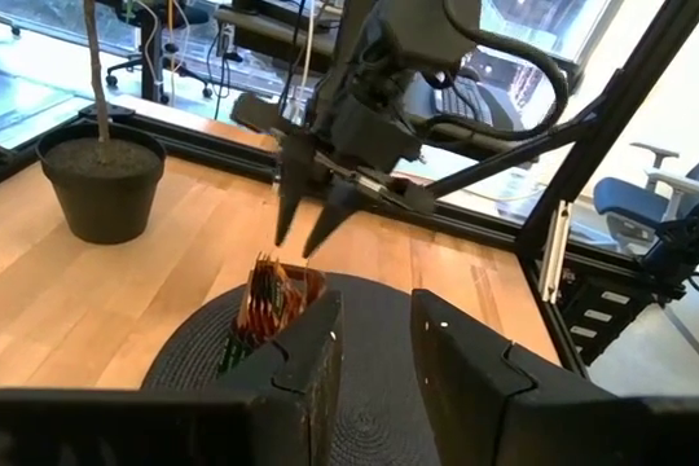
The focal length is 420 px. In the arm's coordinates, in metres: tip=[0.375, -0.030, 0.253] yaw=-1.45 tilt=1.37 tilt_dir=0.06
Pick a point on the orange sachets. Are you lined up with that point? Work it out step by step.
Orange sachets: pixel (268, 300)
Spot straight below the gripper: below the image
Error right in the image ≈ -0.019 m
Error up in the image ≈ 0.194 m
Image right, in the arm's axes = (cos(yaw), sin(yaw)) = (cos(-1.45), sin(-1.45)) = (0.121, -0.993)
Image up, in the arm's axes = (-sin(yaw), cos(yaw)) = (0.993, 0.121)
Move = error right × image right + error up × image up = -0.019 × (0.121, -0.993) + 0.194 × (0.993, 0.121) = (0.190, 0.042) m
Target = tip + move = (0.375, -0.030) + (0.190, 0.042) = (0.565, 0.012) m
Length of the move = √(0.190² + 0.042²) = 0.195 m
Lined up (within 0.02 m)? 0.195 ≥ 0.02, so no
